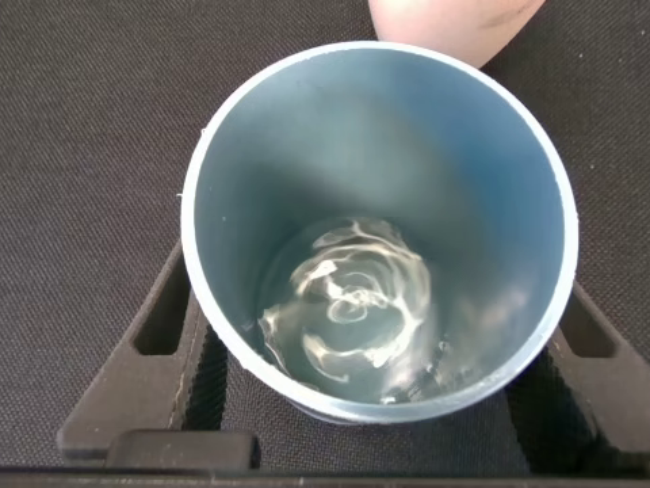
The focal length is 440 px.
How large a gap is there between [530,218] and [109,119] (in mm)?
185

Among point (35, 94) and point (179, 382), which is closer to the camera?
point (179, 382)

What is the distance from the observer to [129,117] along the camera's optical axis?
0.649ft

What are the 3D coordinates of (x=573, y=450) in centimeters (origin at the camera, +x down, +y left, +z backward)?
(3.7, -4.5, -7.9)

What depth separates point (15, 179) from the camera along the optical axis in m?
0.194

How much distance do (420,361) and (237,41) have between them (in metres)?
0.164

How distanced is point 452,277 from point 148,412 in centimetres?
9.3

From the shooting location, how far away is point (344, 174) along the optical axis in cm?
13.3

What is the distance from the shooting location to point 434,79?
0.320ft

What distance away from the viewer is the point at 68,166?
19.4cm

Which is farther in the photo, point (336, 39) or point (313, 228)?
point (336, 39)

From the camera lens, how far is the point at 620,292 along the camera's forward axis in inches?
6.63

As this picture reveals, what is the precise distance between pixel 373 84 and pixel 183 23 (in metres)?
0.149

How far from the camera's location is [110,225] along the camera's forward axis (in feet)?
0.612

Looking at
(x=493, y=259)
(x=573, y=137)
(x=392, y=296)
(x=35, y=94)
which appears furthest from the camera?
(x=35, y=94)

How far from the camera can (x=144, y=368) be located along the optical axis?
81mm

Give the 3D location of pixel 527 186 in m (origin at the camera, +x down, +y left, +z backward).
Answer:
(-0.012, -0.043, -0.093)

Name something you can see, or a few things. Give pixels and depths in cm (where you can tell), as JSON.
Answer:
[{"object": "little rippling water", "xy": [351, 312]}, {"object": "tumbler", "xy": [379, 161], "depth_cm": 12.7}]
